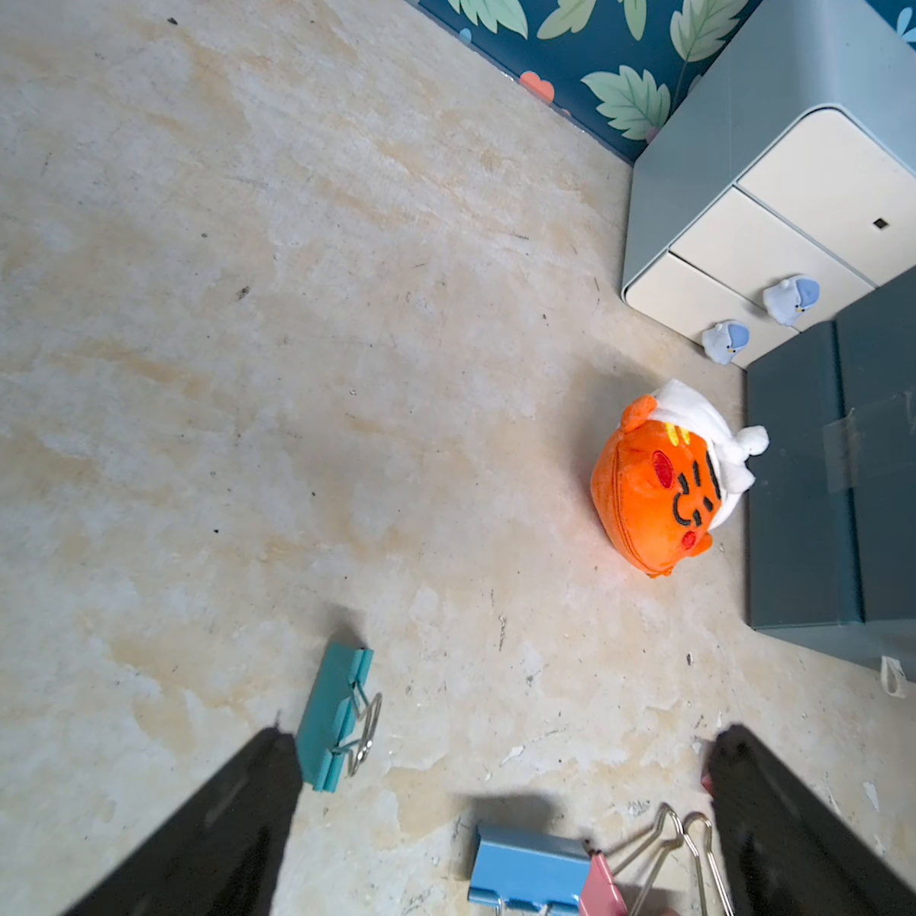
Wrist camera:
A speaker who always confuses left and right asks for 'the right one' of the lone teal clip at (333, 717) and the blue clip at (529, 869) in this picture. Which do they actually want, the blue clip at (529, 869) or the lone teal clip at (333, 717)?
the lone teal clip
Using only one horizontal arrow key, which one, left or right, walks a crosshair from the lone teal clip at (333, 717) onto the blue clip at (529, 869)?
right
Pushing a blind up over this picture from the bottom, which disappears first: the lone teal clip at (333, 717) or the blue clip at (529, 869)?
the blue clip
